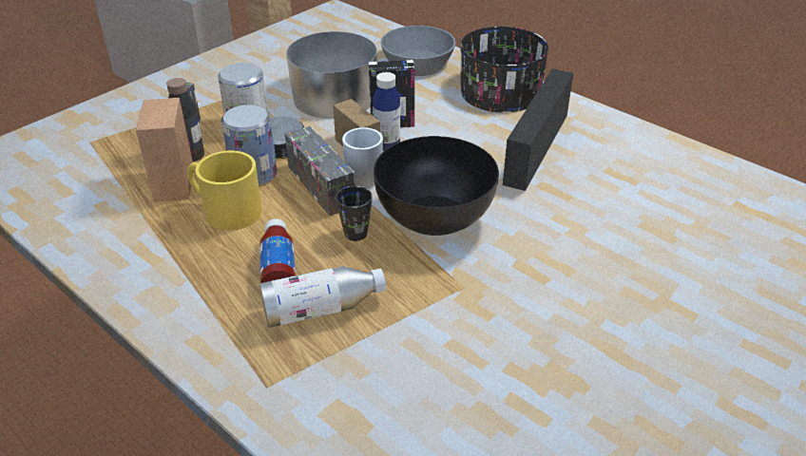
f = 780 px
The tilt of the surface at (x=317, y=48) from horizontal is 88°.
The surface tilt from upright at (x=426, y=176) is 39°.
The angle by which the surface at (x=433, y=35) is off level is 70°.
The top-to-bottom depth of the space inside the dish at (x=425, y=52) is 4.2cm.
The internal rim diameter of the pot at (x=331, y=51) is 15.9cm.
